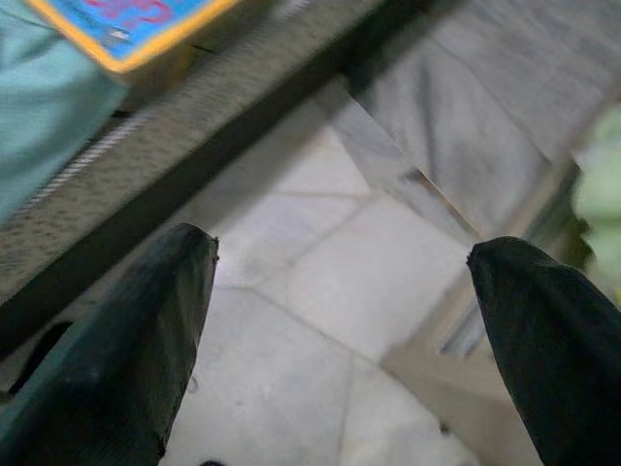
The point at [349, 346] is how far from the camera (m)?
It's roughly 0.699 meters from the lens.
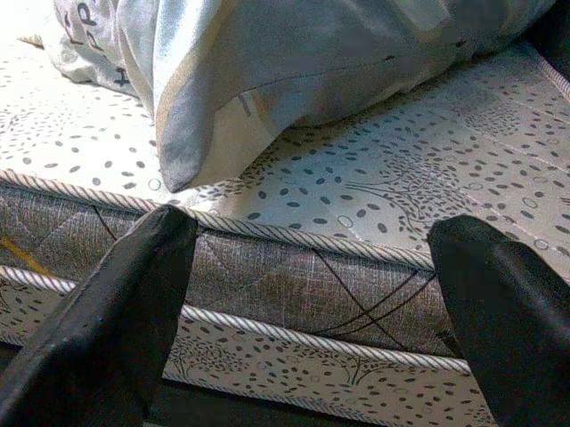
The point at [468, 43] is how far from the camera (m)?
It's roughly 0.374 meters from the lens.
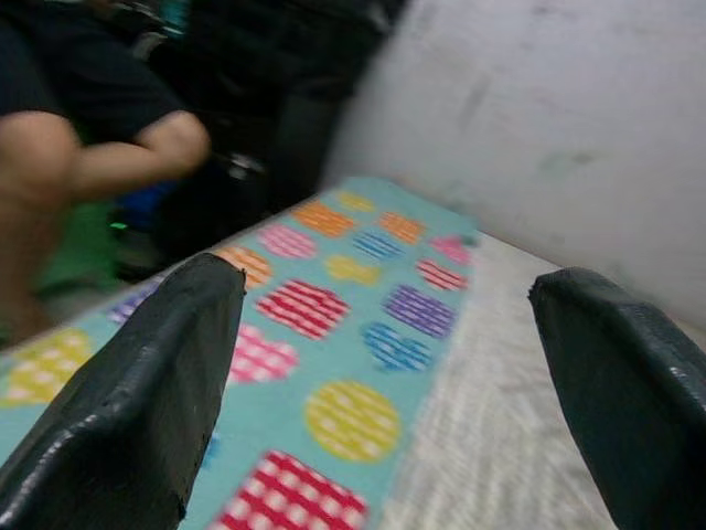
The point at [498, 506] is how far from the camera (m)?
It's roughly 0.536 meters from the lens.
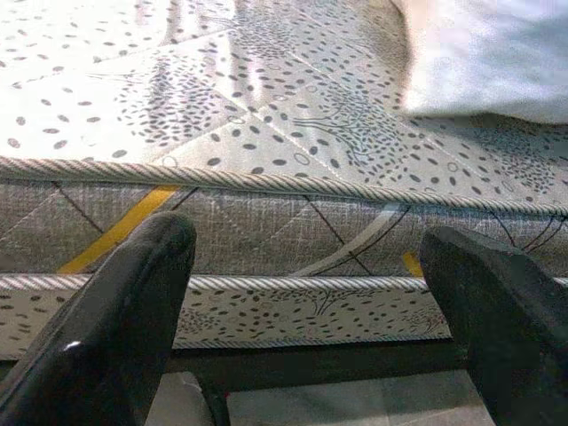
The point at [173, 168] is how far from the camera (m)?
It's roughly 0.203 meters from the lens.
